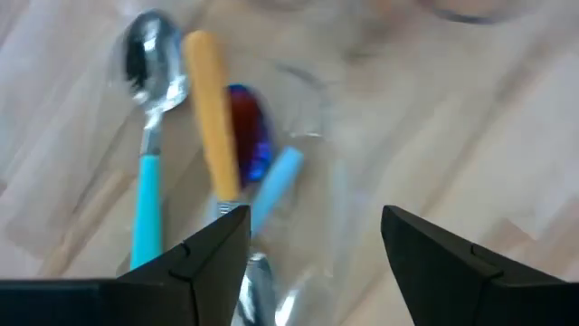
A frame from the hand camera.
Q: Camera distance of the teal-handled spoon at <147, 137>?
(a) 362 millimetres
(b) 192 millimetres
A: (b) 192 millimetres
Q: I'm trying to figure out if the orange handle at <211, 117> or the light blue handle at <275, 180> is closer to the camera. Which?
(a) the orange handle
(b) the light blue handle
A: (a) the orange handle
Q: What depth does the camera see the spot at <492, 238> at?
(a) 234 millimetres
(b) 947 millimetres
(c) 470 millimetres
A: (a) 234 millimetres
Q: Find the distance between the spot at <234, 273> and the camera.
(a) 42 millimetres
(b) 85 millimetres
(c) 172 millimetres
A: (b) 85 millimetres
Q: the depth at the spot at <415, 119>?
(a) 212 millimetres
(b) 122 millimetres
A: (a) 212 millimetres
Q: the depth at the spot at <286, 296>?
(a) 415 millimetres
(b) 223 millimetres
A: (b) 223 millimetres
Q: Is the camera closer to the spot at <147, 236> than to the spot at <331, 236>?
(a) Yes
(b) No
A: (a) Yes
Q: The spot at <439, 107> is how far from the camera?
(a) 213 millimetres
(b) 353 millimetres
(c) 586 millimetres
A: (a) 213 millimetres
